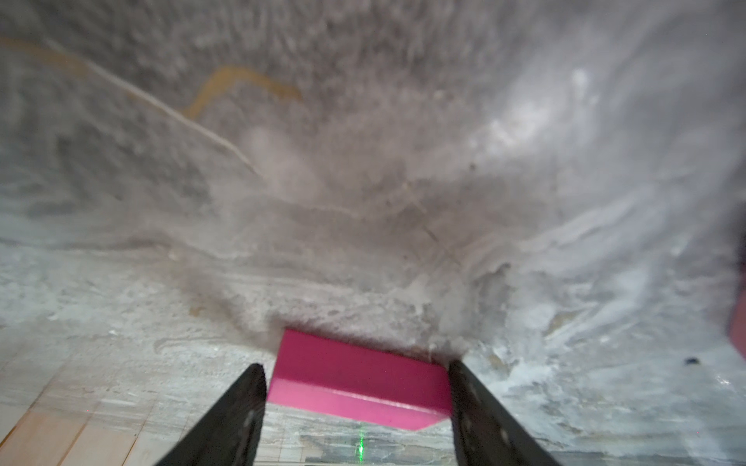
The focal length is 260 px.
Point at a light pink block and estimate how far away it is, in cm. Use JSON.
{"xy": [330, 377], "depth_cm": 8.1}
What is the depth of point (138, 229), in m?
0.061
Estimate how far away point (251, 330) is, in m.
0.091
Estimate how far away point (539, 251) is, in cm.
5.3
